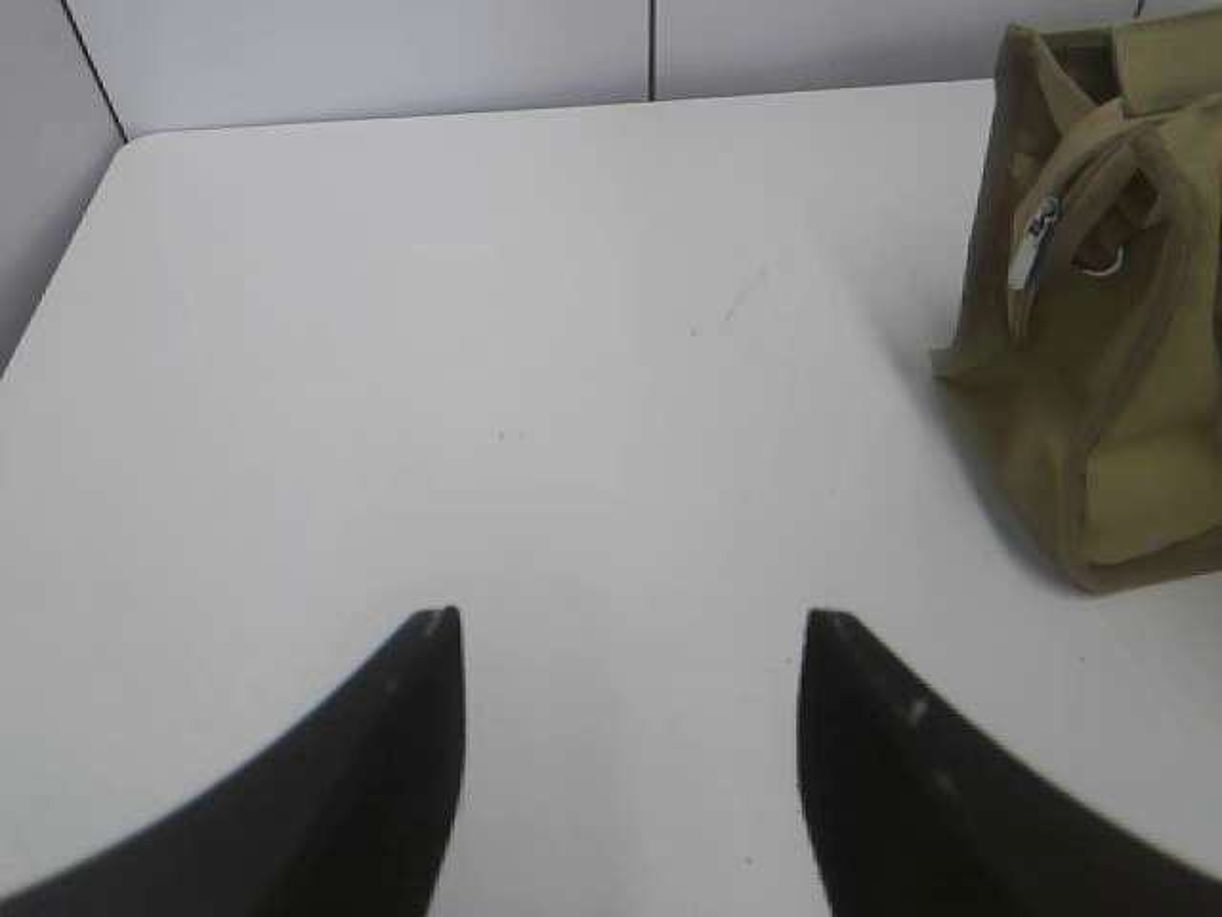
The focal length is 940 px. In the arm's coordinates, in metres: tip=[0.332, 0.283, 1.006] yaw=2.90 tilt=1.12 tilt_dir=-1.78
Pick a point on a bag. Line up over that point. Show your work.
Bag: at (1129, 383)
Where the gripper would land: below the picture
Offset right in the picture ≈ 0.174 m
Offset up in the picture ≈ 0.185 m
Picture right, in the arm's axes = (cos(yaw), sin(yaw)) = (cos(2.90), sin(2.90)) = (-0.971, 0.239)
Picture up, in the arm's axes = (-sin(yaw), cos(yaw)) = (-0.239, -0.971)
Move = offset right × picture right + offset up × picture up = 0.174 × (-0.971, 0.239) + 0.185 × (-0.239, -0.971) = (-0.213, -0.138) m
New position = tip + move = (0.332, 0.283) + (-0.213, -0.138) = (0.119, 0.145) m
Distance to move = √((-0.213)² + (-0.138)²) = 0.254 m
Lined up before moving (within 0.02 m)? 0.254 ≥ 0.02, so no
